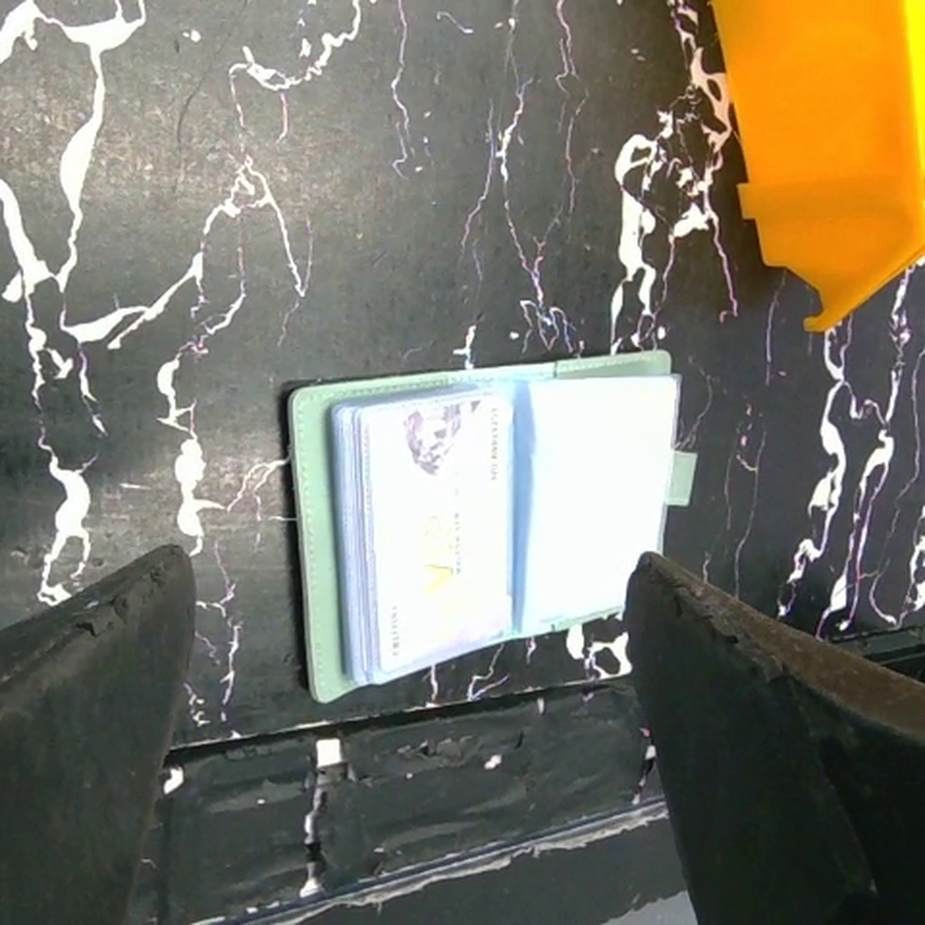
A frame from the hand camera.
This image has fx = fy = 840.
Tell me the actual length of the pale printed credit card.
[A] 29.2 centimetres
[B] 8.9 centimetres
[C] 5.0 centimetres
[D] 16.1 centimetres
B

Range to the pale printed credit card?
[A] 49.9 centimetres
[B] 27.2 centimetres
B

